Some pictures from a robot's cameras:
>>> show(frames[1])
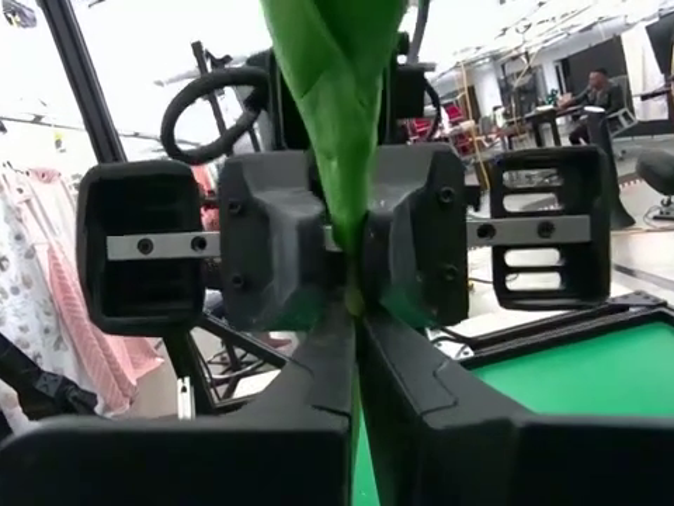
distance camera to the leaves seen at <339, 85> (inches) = 3
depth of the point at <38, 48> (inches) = 144
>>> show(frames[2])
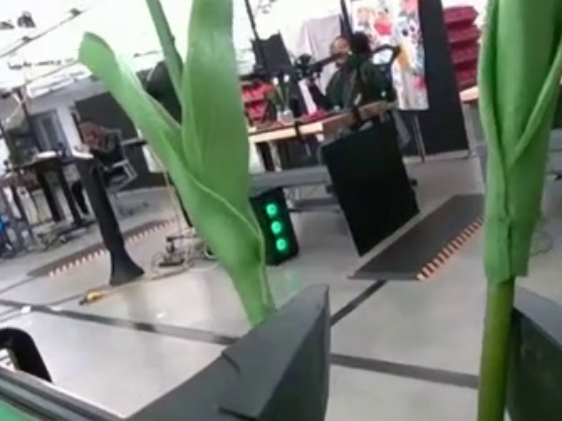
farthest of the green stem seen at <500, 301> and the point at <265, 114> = point at <265, 114>
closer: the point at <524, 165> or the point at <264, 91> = point at <524, 165>
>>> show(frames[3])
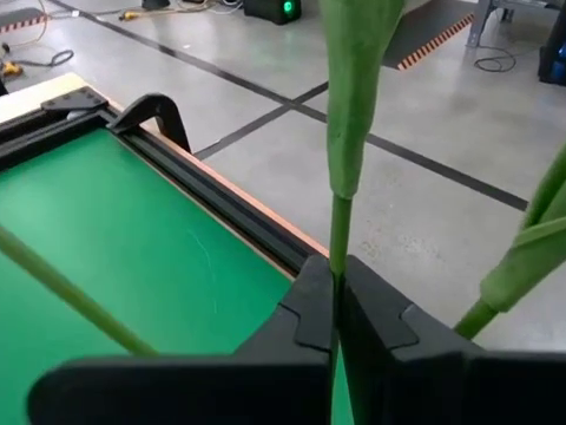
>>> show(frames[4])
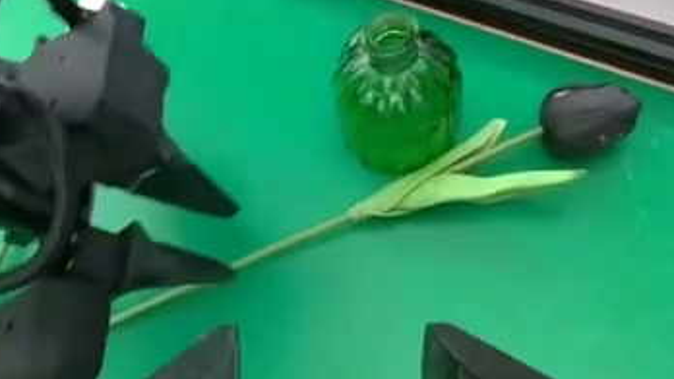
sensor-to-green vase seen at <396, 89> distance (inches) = 12
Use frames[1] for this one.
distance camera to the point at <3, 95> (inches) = 133
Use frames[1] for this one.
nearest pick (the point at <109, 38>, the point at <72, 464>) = point at <72, 464>
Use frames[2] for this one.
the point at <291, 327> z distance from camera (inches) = 3
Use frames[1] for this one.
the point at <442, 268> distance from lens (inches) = 6
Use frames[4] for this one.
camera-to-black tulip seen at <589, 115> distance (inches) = 13
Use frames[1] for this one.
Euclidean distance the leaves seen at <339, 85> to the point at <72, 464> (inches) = 3
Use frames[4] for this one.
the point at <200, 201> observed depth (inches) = 13
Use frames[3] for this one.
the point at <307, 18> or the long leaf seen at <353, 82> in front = long leaf seen at <353, 82>
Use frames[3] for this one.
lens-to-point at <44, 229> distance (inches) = 13
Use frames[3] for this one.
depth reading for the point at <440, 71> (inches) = 88
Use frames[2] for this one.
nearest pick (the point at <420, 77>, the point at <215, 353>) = point at <215, 353>
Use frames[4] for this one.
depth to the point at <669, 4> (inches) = 15
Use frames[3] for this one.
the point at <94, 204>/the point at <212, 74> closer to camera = point at <94, 204>
